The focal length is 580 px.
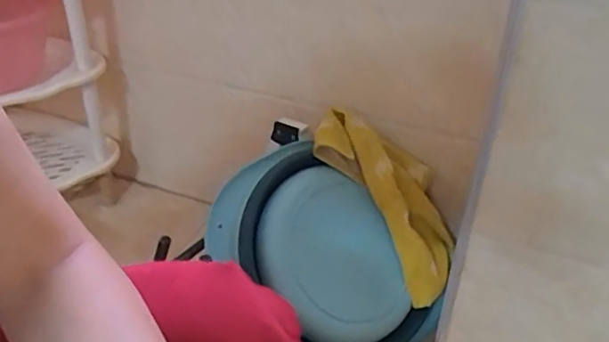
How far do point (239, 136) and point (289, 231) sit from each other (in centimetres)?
28.7

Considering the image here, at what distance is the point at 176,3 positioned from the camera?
105.7 centimetres

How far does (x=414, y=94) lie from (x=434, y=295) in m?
0.32

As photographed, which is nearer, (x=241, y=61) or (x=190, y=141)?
(x=241, y=61)

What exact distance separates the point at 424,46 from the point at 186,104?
1.606ft

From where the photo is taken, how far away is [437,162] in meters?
1.00

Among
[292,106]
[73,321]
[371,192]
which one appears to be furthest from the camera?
[292,106]

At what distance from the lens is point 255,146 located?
1097mm

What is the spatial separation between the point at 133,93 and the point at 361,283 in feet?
2.02

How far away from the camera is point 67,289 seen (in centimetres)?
32.9

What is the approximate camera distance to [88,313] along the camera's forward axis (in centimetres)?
32.8

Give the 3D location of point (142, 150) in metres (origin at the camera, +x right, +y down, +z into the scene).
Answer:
(-0.345, -0.043, 1.246)

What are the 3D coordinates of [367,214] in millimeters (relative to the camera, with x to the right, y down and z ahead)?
(98, 68, 914)

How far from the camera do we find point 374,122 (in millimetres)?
1005

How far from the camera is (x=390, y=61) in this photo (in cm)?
92.2

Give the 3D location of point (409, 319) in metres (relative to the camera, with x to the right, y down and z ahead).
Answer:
(0.166, 0.235, 0.925)

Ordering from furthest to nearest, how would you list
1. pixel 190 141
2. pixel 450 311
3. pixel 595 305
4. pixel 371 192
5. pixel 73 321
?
pixel 190 141, pixel 371 192, pixel 450 311, pixel 595 305, pixel 73 321

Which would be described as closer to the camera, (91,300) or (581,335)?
(91,300)

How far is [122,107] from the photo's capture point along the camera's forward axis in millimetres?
1223

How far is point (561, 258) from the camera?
0.74 meters

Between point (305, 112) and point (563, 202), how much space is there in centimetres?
47.6

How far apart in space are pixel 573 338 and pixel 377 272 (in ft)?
0.92

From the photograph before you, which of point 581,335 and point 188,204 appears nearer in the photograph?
point 581,335
